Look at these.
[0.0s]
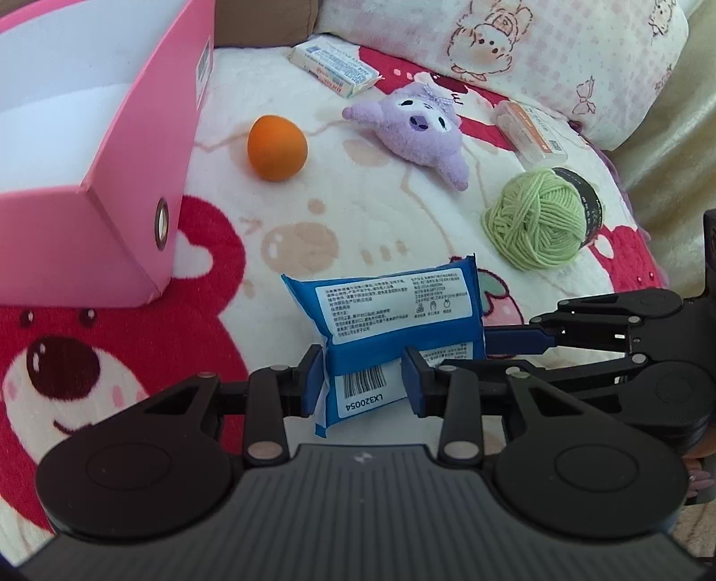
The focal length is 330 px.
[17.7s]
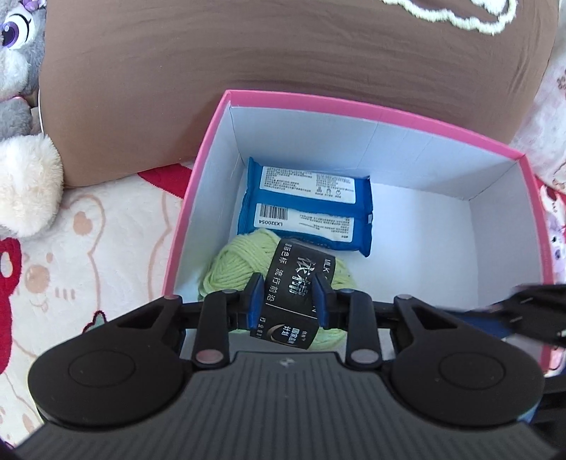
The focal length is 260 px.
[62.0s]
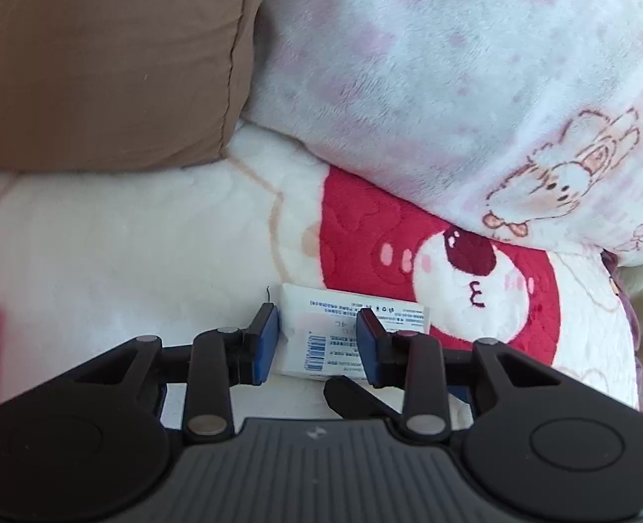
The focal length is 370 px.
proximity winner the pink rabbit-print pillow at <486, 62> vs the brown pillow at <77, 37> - the brown pillow
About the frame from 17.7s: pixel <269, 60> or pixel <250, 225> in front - pixel <269, 60>
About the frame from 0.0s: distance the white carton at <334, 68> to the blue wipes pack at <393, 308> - 9.2 inches
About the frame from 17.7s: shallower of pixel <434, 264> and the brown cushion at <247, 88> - the brown cushion at <247, 88>
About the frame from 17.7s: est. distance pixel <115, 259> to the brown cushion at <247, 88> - 8.1 inches
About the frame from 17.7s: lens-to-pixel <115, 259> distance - 8.8 inches
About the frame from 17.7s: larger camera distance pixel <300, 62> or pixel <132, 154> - pixel <132, 154>
